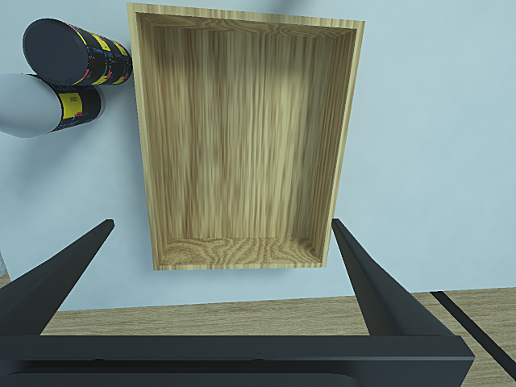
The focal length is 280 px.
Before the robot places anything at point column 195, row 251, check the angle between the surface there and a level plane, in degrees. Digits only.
90

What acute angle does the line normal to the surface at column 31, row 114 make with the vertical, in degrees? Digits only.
67

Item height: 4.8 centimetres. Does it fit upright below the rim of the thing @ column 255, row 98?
Yes

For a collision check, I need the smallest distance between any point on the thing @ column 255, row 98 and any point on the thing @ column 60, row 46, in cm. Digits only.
2.4

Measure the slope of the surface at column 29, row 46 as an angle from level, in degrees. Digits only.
1

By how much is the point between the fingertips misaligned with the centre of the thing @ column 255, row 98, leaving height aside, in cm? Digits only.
3.8

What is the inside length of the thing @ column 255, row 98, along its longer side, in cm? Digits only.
30.1

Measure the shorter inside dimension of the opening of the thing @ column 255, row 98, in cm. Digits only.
23.1

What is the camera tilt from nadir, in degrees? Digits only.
22

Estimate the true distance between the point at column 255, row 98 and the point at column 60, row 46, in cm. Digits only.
22.5

